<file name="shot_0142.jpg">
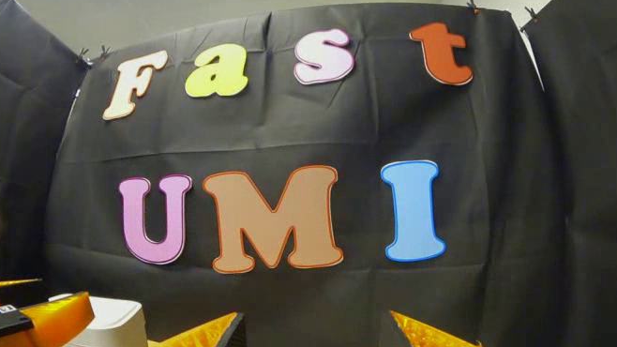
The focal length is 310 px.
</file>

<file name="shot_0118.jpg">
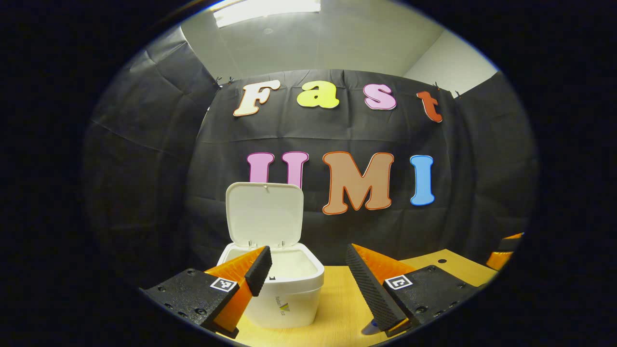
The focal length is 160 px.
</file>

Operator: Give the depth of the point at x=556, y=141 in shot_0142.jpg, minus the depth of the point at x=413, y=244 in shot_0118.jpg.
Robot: 11.7 centimeters
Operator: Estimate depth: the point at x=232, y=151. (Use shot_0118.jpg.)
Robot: 73.3 centimeters
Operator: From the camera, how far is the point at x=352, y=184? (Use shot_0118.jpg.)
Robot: 63.0 centimeters
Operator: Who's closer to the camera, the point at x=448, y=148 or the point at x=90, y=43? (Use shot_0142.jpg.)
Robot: the point at x=448, y=148
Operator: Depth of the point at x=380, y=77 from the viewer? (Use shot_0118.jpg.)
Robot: 67.1 centimeters
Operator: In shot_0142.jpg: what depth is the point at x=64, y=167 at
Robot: 105.7 centimeters
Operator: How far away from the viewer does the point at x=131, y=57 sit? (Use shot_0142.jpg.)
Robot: 117.4 centimeters
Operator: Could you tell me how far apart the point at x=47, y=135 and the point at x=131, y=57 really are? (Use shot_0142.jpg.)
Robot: 58.4 centimeters
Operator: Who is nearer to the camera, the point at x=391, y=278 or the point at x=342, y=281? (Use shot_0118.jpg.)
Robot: the point at x=391, y=278
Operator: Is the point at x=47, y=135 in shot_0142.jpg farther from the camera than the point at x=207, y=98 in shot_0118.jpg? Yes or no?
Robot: yes
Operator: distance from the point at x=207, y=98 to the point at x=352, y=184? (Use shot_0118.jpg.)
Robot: 111.7 centimeters
